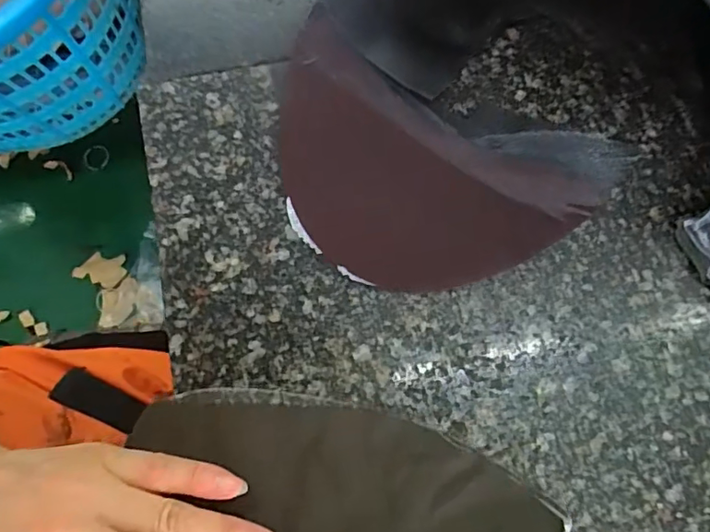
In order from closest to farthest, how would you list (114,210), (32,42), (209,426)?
(209,426)
(32,42)
(114,210)

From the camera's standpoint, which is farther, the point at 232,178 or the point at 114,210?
the point at 114,210

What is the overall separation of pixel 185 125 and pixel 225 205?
0.05 meters

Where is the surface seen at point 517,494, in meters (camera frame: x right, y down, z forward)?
(0.072, 0.101, 0.229)

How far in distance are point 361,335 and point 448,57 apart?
6.07 inches

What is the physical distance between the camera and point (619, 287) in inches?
10.08

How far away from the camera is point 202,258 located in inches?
10.33

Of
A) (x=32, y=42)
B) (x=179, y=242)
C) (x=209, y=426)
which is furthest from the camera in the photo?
(x=32, y=42)

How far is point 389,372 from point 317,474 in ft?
0.18

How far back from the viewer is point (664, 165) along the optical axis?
267mm

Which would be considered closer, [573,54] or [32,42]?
[573,54]

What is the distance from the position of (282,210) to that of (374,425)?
0.380 ft

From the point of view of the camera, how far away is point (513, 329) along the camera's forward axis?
253 millimetres

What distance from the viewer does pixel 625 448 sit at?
0.24 meters

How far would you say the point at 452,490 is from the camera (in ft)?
0.76

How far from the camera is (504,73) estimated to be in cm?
27.7

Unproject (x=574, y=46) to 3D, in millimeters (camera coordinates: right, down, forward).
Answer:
(119, -119, 276)

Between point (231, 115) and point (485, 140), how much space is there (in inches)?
5.31

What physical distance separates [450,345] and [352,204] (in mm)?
88

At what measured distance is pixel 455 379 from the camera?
0.25m

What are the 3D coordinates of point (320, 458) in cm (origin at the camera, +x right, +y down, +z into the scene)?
(-1.6, 8.7, 23.4)

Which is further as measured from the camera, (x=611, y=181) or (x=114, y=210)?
(x=114, y=210)

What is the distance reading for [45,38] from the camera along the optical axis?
58.4cm
